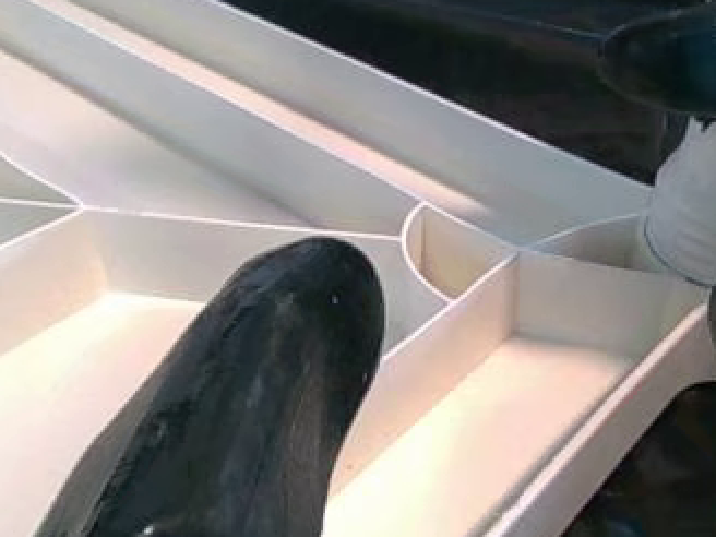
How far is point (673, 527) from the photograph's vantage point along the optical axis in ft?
0.62

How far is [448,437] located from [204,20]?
21.3cm

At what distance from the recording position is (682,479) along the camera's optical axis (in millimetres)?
198

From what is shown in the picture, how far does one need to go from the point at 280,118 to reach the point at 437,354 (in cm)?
14.0

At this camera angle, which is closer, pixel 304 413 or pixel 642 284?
pixel 304 413

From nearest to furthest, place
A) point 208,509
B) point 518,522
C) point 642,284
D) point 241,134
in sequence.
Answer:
point 208,509 → point 518,522 → point 642,284 → point 241,134

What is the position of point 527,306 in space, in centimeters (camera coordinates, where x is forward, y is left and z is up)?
(23.2, -4.5, -1.0)

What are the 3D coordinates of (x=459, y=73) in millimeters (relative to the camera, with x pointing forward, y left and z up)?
(353, -41, 79)

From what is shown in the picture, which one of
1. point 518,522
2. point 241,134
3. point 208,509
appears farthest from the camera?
point 241,134

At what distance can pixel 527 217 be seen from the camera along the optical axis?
0.873 feet

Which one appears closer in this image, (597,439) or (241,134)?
(597,439)

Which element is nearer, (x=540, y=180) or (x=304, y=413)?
(x=304, y=413)

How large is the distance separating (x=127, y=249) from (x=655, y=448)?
5.72 inches

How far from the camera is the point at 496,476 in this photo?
19.5 centimetres

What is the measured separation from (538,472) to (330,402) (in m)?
0.12

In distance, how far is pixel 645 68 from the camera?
18.7 cm

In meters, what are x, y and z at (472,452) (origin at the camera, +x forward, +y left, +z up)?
(0.203, -0.027, -0.042)

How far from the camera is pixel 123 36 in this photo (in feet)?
1.24

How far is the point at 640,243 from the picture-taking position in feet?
0.78

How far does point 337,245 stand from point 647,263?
6.19 inches

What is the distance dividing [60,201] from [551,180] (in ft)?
0.46

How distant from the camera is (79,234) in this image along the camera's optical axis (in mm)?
241

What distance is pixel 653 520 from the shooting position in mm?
191
